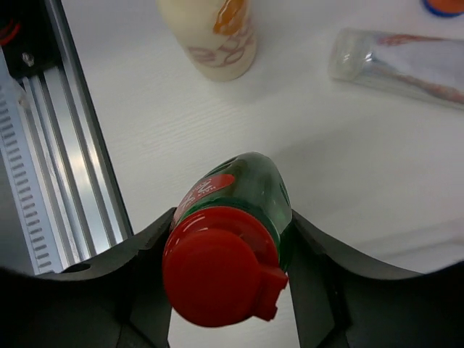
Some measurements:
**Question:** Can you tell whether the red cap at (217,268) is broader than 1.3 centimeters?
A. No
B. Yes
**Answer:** B

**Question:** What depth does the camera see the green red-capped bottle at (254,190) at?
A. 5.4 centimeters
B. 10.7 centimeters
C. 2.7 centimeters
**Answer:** B

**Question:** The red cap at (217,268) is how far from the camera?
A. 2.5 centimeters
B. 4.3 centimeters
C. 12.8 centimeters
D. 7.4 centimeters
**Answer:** D

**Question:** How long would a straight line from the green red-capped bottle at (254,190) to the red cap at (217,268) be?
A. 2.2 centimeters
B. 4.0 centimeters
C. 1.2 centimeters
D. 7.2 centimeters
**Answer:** B

